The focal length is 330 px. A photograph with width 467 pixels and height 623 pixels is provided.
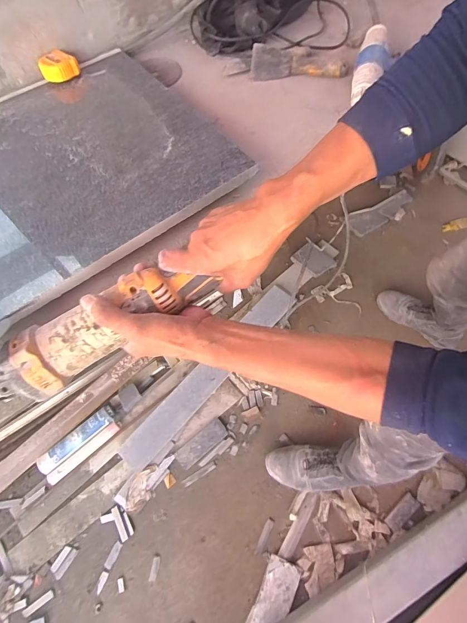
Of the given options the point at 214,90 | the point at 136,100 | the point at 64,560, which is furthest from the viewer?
the point at 64,560

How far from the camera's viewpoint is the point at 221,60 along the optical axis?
0.656 meters

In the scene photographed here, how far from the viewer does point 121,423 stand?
105.9cm

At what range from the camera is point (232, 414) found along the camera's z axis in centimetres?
109.7

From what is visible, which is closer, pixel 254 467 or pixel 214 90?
pixel 214 90

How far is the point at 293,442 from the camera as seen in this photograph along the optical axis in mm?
1046

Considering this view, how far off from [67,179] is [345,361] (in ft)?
1.495

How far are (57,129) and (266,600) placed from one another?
118.9 cm

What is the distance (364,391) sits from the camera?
0.296m

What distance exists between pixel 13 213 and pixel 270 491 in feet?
3.185

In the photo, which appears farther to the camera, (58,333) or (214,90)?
(214,90)

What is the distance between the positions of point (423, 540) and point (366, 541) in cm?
14.5

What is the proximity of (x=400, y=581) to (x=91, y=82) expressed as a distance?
52.44 inches

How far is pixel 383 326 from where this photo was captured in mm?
1192

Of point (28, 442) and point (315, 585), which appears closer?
point (315, 585)

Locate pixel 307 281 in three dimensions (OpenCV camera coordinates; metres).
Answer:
(0.297, -0.119, 1.305)

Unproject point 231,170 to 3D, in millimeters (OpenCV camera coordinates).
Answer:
(-3, -199, 463)

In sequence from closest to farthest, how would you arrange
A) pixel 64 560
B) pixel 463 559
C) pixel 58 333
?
pixel 58 333 → pixel 463 559 → pixel 64 560

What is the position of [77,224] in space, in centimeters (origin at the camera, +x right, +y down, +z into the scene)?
(-20.7, -11.5, 43.5)

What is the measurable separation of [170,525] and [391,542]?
63.2 cm

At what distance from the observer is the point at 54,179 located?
1.575ft

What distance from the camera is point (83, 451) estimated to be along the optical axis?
1035mm

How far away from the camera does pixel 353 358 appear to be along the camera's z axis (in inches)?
12.43
